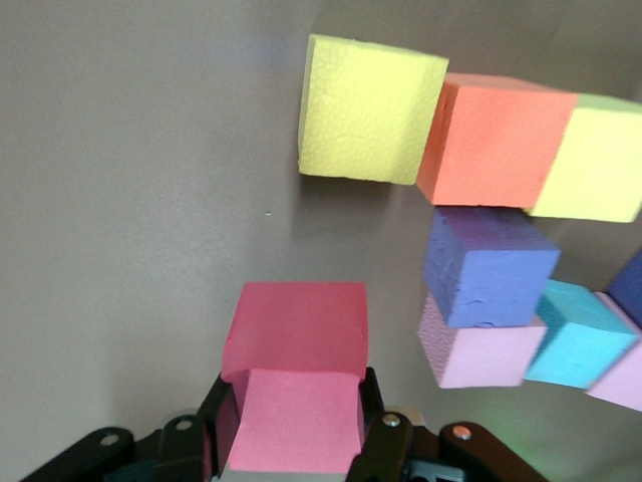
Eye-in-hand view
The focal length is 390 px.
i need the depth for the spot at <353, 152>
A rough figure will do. 7 inches from the camera.
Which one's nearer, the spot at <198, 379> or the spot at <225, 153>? The spot at <225, 153> is closer to the camera.
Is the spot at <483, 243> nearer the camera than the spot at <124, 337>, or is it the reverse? The spot at <483, 243> is closer to the camera.
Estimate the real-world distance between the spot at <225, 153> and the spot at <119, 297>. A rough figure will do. I get 6 inches.
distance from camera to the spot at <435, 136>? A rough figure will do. Roughly 8 inches from the viewpoint.
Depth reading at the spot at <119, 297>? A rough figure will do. Close to 11 inches.
